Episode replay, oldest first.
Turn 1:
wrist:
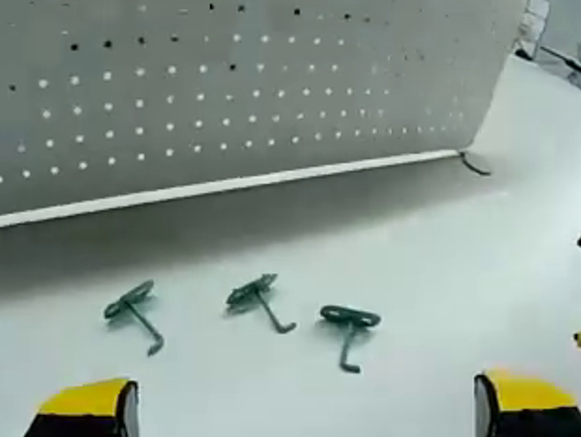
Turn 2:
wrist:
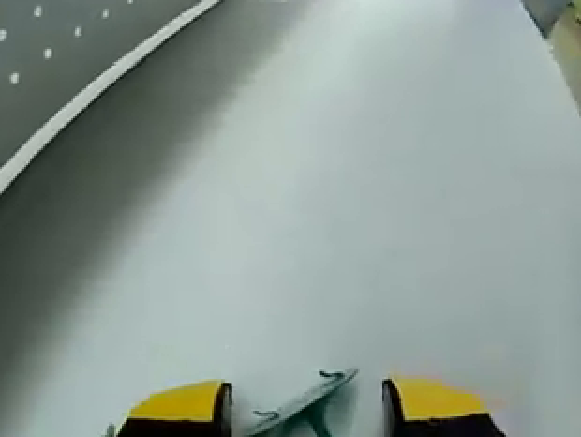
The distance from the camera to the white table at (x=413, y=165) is 21.5 cm.
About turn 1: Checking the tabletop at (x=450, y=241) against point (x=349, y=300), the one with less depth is point (x=349, y=300).
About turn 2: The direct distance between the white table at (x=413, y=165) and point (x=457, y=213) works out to 3.8 cm.
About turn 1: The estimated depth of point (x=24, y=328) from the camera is 23.0 cm.
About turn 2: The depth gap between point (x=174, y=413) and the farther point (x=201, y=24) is 21.3 cm.
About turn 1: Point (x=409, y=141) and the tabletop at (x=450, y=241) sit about 15.1 cm from each other.
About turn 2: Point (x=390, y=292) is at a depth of 16.6 cm.
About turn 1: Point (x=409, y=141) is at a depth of 48.1 cm.
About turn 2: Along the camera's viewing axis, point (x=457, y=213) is 19.7 cm out.
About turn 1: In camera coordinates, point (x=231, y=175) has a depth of 38.7 cm.
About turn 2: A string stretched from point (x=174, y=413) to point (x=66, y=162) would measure 16.3 cm.
